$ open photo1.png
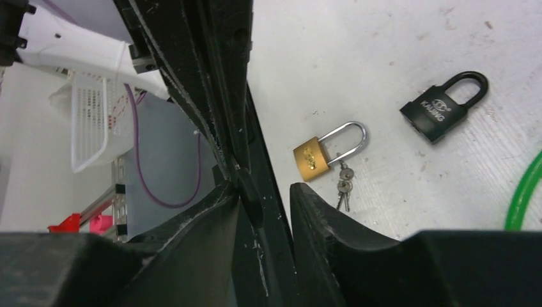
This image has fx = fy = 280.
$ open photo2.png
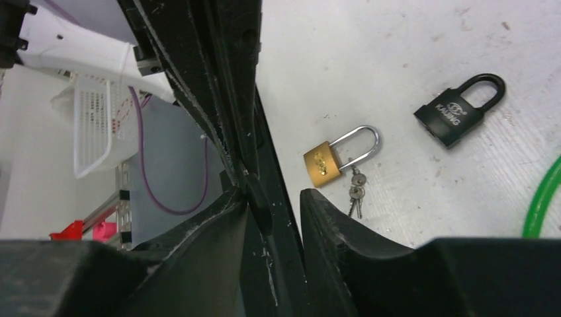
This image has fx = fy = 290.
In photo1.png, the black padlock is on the right.
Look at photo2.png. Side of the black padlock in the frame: right.
